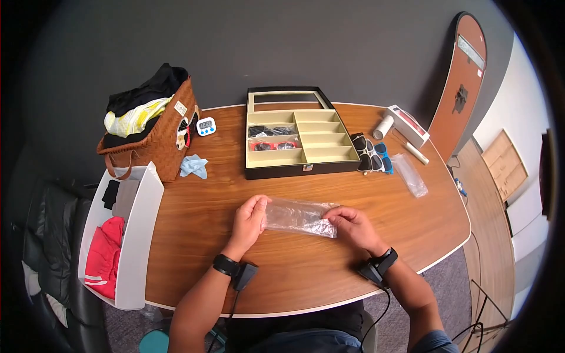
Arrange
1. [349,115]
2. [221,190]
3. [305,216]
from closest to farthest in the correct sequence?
[305,216] < [221,190] < [349,115]

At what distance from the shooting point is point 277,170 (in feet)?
1.60

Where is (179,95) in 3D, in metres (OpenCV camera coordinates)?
(-0.311, -0.253, 0.479)

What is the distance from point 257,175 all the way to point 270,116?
23.3cm

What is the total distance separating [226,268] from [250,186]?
0.23m

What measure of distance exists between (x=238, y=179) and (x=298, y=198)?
0.18 meters

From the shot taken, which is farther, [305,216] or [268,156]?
[268,156]

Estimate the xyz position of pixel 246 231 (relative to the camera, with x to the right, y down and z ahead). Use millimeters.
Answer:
(-61, 112, 346)

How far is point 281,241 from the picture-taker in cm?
41.1

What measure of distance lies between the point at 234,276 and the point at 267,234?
0.436 ft

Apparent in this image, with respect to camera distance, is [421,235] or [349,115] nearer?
[421,235]

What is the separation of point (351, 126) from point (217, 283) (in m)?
0.67

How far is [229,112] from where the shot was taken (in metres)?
0.67

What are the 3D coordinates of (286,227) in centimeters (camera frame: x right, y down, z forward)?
(1.8, 10.9, 37.0)

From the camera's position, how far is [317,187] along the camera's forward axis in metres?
0.49

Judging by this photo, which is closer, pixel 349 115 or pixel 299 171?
pixel 299 171

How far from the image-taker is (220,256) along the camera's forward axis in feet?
1.09

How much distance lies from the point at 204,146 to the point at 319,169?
0.38 meters

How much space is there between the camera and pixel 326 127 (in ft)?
1.93

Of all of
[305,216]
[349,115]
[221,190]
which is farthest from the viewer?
[349,115]

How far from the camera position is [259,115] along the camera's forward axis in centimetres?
60.0

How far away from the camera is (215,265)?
323mm

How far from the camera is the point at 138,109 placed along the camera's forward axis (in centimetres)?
37.4
